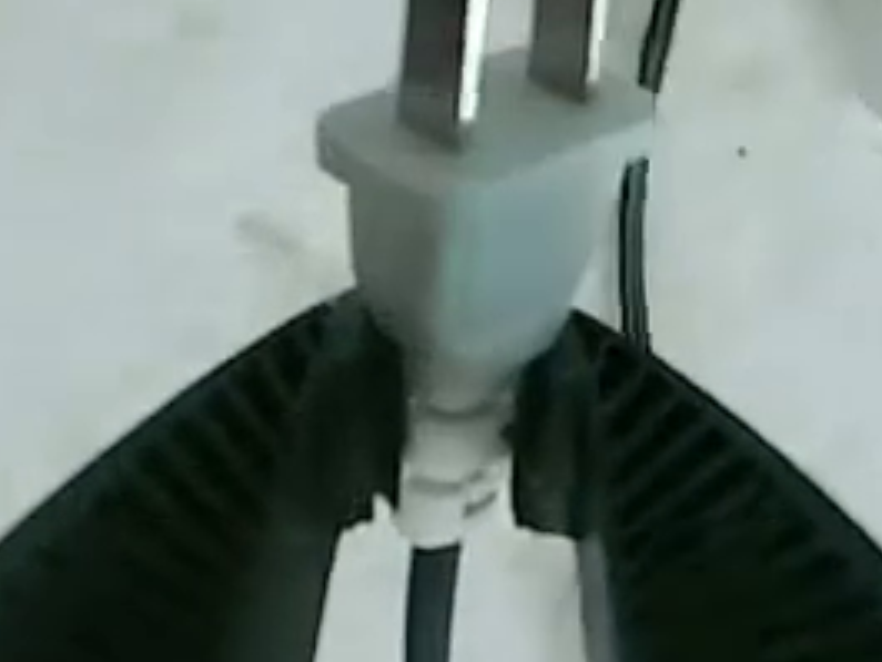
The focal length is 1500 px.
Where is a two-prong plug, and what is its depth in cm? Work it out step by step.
Position in the image: (480, 164)
Edge pixels: (318, 133), (592, 253)
Size in pixels = sqrt((592 - 318)**2 + (253 - 133)**2) = 299 px
Physical size ~ 2.5 cm
Depth = focal length * physical size / size in pixels = 1500 * 2.5 / 299 = 12.5 cm
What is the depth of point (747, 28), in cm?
21.8
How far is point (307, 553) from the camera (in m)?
0.11
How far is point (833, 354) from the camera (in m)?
0.24
